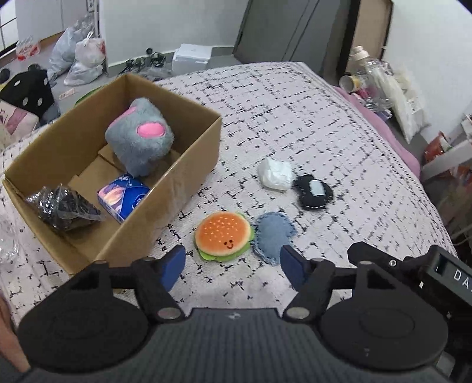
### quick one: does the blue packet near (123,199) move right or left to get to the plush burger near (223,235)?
right

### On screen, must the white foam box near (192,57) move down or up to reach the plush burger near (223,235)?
down

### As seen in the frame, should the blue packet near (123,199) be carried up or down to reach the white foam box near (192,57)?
up

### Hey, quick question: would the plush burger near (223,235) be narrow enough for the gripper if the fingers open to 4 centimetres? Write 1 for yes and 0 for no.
0

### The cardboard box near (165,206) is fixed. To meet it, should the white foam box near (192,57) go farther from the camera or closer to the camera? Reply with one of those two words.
closer

